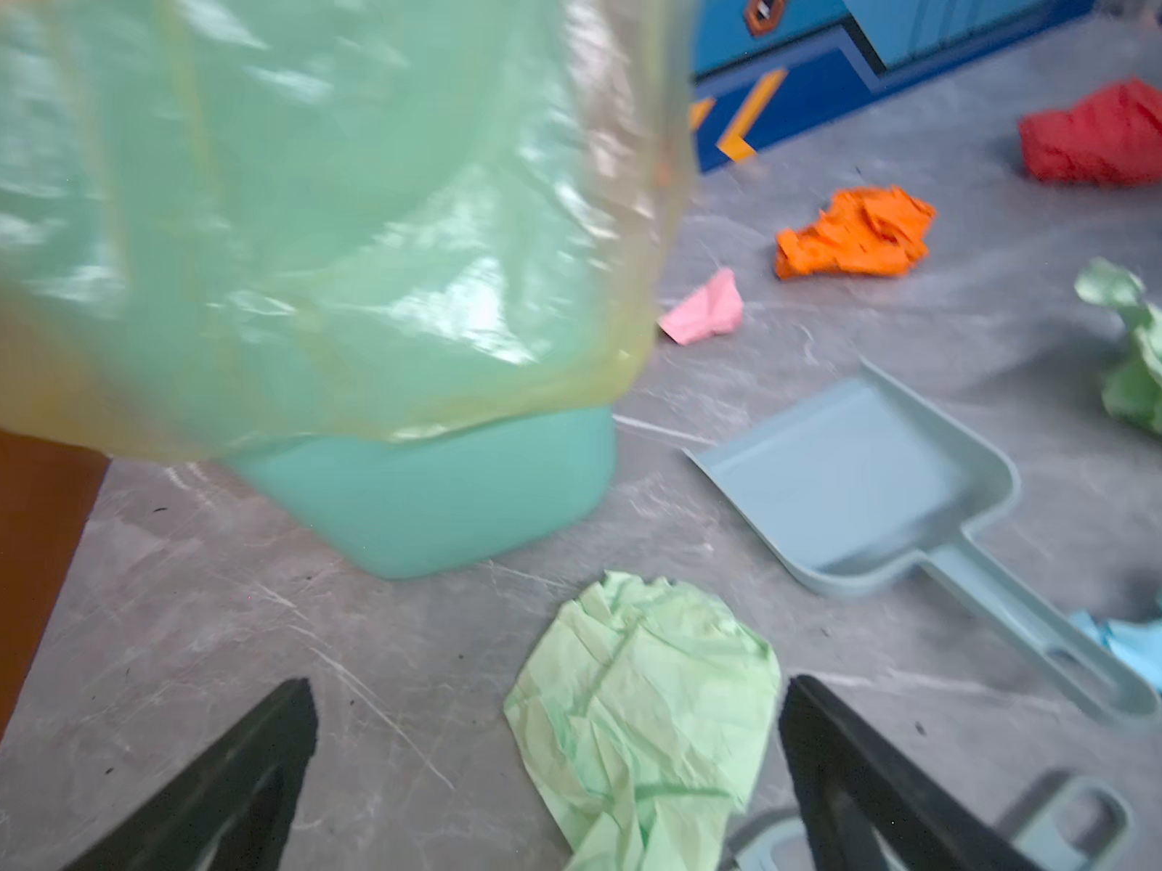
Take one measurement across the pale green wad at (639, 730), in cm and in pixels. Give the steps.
Physical size ~ 11.6 cm
Opposite edges: (511, 688), (759, 771)
Apparent size = sqrt((759 - 511)**2 + (771 - 688)**2) = 262 px
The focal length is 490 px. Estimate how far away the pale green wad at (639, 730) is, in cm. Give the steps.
Distance from the camera = focal length * physical size / apparent size = 490 * 11.6 / 262 = 21.7 cm
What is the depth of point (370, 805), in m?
0.231
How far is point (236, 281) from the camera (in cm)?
11.7
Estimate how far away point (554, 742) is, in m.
0.222
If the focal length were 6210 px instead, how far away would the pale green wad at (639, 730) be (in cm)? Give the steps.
Distance from the camera = focal length * physical size / apparent size = 6210 * 11.6 / 262 = 274.9 cm
